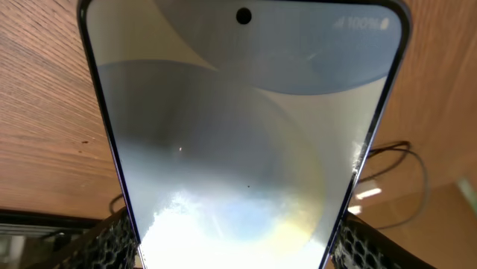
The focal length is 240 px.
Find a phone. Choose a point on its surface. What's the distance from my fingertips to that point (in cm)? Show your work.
Where the fingertips would meet: pixel (237, 220), depth ≈ 9.5 cm
Phone: pixel (244, 84), depth ≈ 6.2 cm
Forward = object depth − fingertip depth = 6.2 − 9.5 = -3.3 cm
Right of the fingertips ≈ 0.2 cm
Down from the fingertips ≈ -4.7 cm
Distance = √(forward² + right² + down²) = √((-3.3)² + 0.2² + (-4.7)²) = 5.7 cm
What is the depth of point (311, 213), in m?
0.082
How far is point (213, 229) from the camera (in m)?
0.087
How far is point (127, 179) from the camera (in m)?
0.077
